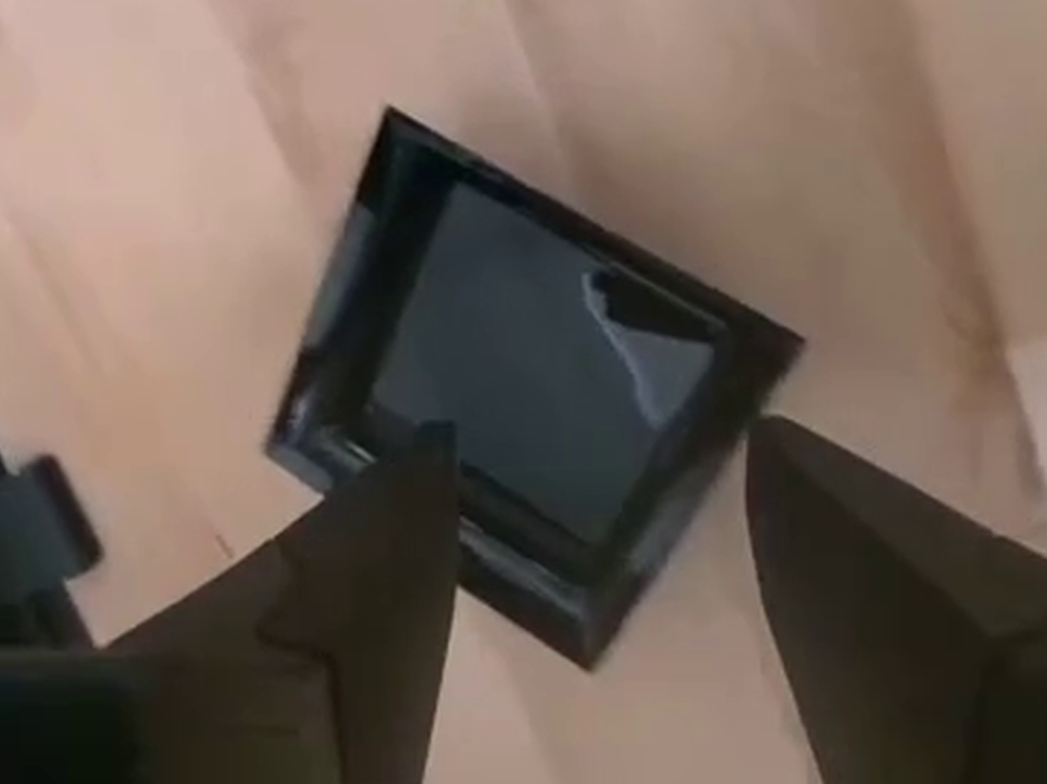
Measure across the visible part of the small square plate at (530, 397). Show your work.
Physical size ≈ 6.3 cm
Opposite edges: (318, 288), (697, 505)
Size in pixels = √((697 − 318)² + (505 − 288)²) = 437 px
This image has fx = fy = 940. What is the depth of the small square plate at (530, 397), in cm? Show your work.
Depth = focal length × physical size ÷ size in pixels = 940 × 6.3 ÷ 437 = 13.6 cm
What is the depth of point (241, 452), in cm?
18.1
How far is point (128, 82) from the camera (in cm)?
16.5
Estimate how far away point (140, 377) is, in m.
0.18
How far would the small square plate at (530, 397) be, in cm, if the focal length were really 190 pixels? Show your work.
Depth = focal length × physical size ÷ size in pixels = 190 × 6.3 ÷ 437 = 2.7 cm
